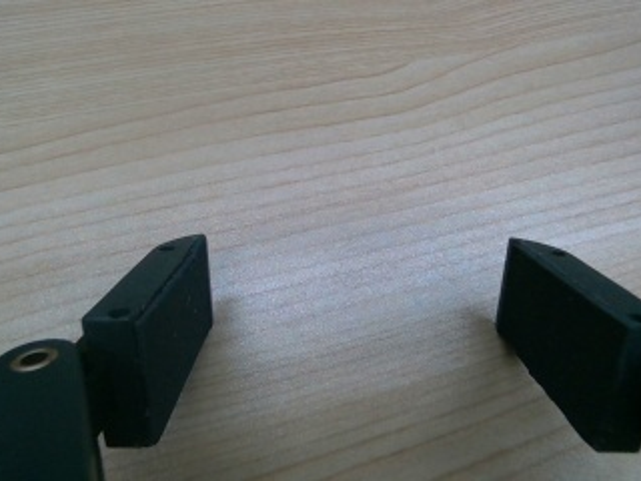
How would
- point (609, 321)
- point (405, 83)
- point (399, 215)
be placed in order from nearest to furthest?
point (609, 321) < point (399, 215) < point (405, 83)

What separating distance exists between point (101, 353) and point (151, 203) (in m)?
0.070

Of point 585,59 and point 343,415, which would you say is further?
point 585,59

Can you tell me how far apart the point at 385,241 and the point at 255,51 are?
0.283ft

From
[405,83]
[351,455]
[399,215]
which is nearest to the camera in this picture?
[351,455]

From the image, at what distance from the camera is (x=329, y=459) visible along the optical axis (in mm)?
94

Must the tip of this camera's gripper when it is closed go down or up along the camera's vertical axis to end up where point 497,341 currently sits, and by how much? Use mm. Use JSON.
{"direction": "down", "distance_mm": 18}

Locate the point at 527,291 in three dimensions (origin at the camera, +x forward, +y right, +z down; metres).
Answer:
(0.084, 0.040, 0.010)

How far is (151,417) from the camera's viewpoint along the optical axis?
0.213 ft

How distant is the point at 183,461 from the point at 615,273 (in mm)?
117

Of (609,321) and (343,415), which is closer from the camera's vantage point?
(609,321)

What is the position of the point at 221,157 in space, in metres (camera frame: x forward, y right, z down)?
(0.131, -0.030, -0.025)

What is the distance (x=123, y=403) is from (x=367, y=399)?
0.056 metres

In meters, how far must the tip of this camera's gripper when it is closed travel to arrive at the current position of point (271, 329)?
0.027

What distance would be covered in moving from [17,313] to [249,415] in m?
0.065

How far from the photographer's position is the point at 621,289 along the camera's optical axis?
71 mm

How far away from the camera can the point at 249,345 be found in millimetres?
105

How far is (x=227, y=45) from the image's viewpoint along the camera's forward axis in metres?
0.155

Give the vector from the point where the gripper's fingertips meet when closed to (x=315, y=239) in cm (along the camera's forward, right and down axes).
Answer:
(0.7, -1.0, -0.7)

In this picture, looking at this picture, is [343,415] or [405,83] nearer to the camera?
[343,415]

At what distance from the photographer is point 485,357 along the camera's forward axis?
105 millimetres

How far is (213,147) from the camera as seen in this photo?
13.3 cm

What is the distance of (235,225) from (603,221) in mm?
104

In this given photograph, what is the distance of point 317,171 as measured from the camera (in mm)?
130

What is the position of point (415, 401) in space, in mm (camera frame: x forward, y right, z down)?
(100, 22, 37)

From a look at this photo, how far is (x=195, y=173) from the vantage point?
0.421ft

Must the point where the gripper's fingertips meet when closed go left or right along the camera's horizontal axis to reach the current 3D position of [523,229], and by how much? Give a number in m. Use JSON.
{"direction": "right", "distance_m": 0.048}
